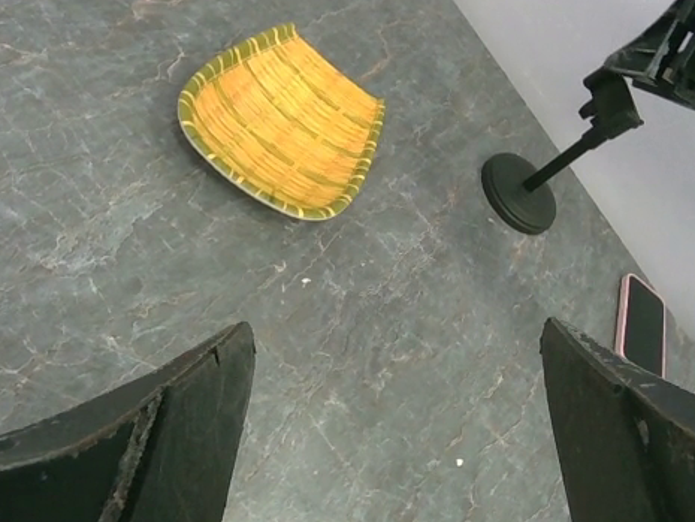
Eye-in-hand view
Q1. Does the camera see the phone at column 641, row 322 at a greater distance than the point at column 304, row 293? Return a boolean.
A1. True

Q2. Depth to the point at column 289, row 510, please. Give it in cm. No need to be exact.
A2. Around 41 cm

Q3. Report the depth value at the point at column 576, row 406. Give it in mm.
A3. Around 114 mm

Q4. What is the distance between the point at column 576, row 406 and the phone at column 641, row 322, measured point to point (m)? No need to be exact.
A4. Around 0.69 m

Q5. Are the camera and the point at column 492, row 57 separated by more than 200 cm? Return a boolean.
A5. False

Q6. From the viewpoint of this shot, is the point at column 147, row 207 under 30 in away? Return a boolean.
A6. True

